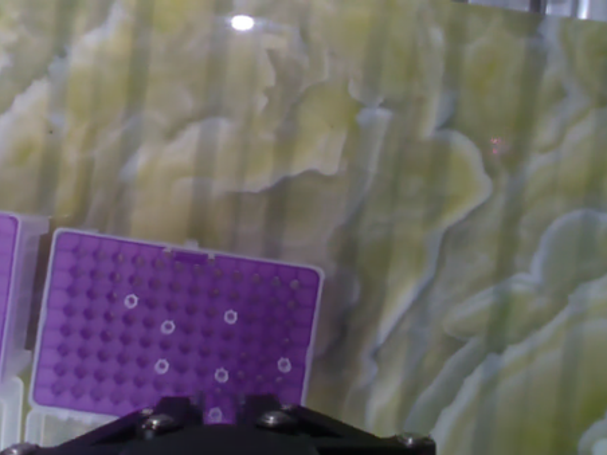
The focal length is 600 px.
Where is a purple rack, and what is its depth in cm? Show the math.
Location: (175, 321)
Edge pixels: (42, 316), (309, 356)
Apparent size = √((309 − 42)² + (356 − 316)²) = 270 px
Real size ≈ 12.0 cm
Depth = focal length × real size / apparent size = 600 × 12.0 / 270 = 26.7 cm
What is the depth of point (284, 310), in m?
0.268
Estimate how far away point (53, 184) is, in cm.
31.5
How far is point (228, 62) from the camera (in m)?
0.311
